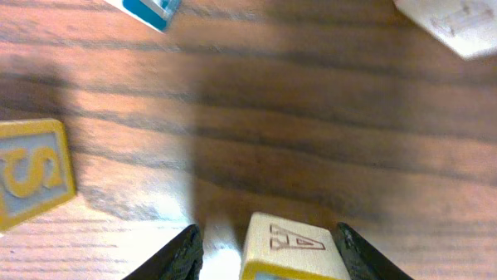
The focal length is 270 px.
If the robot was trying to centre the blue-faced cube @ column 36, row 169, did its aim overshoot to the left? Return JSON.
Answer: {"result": "no"}
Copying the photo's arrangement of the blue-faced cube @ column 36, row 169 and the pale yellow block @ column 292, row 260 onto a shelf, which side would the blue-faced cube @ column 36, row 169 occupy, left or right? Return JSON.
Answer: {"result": "left"}
